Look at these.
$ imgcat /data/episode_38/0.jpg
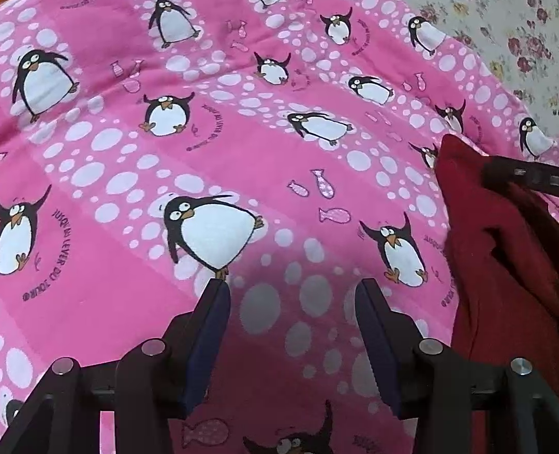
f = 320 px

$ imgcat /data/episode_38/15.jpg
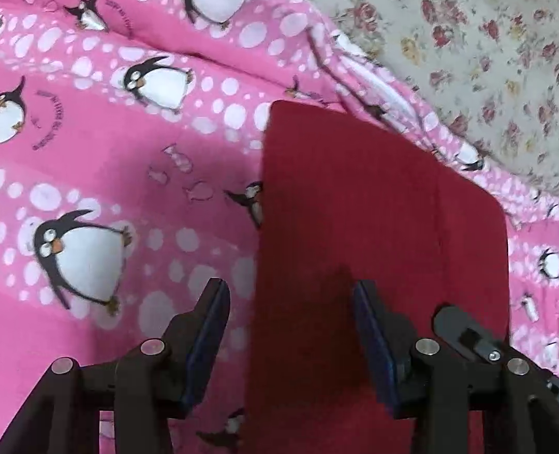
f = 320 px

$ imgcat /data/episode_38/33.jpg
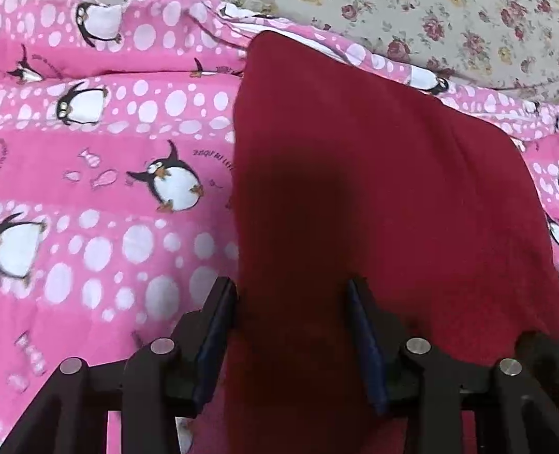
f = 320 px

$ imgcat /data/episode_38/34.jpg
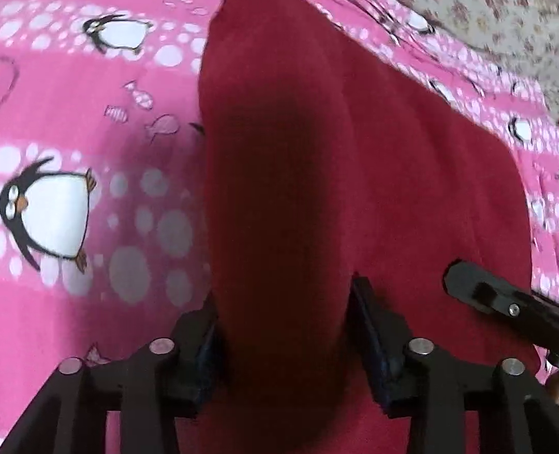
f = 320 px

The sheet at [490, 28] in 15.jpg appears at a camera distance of 25.9 centimeters.
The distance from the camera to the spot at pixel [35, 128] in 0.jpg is 16.6 centimeters.
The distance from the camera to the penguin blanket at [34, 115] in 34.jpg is 12.5 centimeters.
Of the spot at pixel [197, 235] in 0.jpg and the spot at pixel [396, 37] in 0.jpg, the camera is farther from the spot at pixel [396, 37] in 0.jpg.
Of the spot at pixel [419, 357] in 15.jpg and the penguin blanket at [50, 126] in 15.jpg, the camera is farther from the penguin blanket at [50, 126] in 15.jpg.
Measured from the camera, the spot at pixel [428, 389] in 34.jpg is 6.2 centimeters away.
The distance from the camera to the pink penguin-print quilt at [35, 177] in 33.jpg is 17.4 centimeters.
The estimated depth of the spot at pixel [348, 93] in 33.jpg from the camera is 16.3 centimeters.
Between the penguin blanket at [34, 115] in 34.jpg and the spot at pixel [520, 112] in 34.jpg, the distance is 61.8 centimeters.
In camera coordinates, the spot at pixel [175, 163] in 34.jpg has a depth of 15.1 centimeters.
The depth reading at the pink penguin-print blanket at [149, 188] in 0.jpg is 17.1 centimeters.
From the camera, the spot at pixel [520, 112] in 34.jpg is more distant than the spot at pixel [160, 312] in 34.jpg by 27.0 centimeters.
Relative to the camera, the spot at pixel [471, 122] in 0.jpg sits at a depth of 32.3 centimeters.
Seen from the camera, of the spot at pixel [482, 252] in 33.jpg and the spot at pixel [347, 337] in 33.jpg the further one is the spot at pixel [482, 252] in 33.jpg.
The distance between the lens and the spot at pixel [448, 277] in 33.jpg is 13.2 centimeters.
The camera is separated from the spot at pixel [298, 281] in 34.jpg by 9.3 centimeters.
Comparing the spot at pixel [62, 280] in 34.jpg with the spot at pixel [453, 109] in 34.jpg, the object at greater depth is the spot at pixel [453, 109] in 34.jpg.
